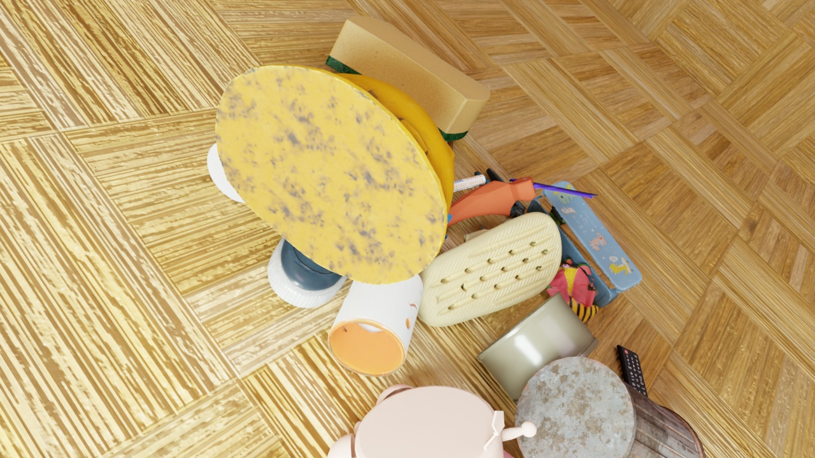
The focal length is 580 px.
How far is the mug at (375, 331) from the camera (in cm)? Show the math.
Edges: (375, 284), (375, 376)
Real size parallel to the image plane ~ 9.9 cm
Size in the image = 376 - 284 = 92 px
Distance = focal length * real size / size in the image = 580 * 9.9 / 92 = 62.4 cm
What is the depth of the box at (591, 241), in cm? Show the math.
Edges: (544, 190), (616, 296)
Real size parallel to the image plane ~ 21.0 cm
Size in the image = sqrt((616 - 544)**2 + (296 - 190)**2) = 128 px
Distance = focal length * real size / size in the image = 580 * 21.0 / 128 = 95.2 cm
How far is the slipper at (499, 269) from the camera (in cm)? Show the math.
Edges: (419, 307), (561, 238)
Real size parallel to the image plane ~ 21.2 cm
Size in the image = sqrt((561 - 419)**2 + (307 - 238)**2) = 158 px
Distance = focal length * real size / size in the image = 580 * 21.2 / 158 = 77.8 cm
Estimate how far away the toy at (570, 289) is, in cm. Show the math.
Edges: (555, 275), (598, 308)
Real size parallel to the image plane ~ 8.3 cm
Size in the image = sqrt((598 - 555)**2 + (308 - 275)**2) = 54 px
Distance = focal length * real size / size in the image = 580 * 8.3 / 54 = 89.1 cm
